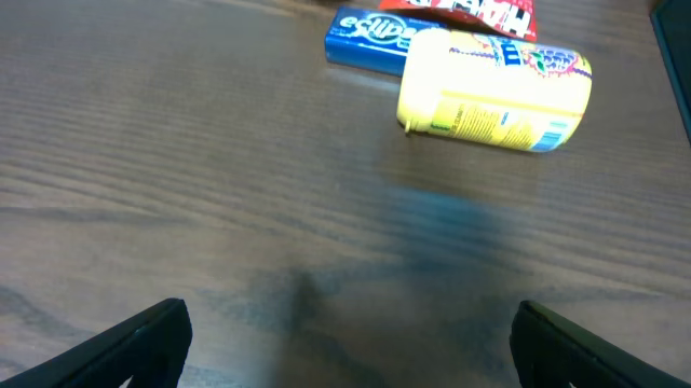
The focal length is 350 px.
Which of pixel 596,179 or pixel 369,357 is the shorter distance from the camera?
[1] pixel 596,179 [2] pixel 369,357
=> [2]
